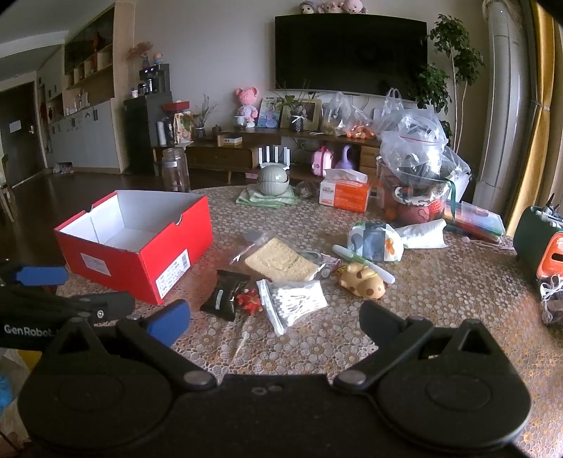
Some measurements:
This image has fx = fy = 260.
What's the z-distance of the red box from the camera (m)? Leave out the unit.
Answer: 0.555
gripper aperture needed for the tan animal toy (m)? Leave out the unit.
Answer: 0.047
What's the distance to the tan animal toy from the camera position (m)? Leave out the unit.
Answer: 0.393
